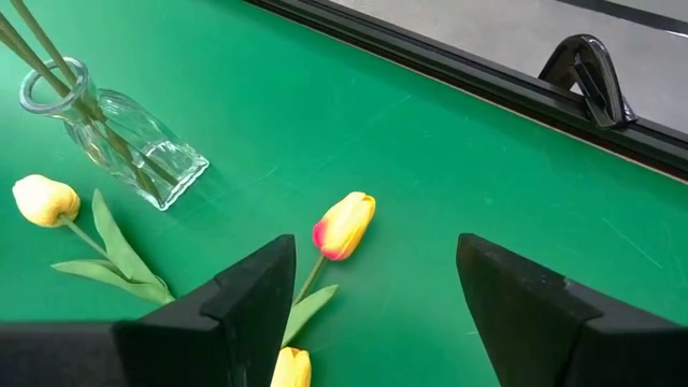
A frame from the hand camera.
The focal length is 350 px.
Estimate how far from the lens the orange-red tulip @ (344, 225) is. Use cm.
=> 22.7 centimetres
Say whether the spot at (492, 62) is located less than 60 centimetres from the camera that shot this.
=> yes
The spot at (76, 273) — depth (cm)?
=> 26.5 centimetres
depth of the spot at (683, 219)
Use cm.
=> 23.0 centimetres
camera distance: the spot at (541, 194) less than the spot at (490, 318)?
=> no
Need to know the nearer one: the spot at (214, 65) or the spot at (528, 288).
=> the spot at (528, 288)
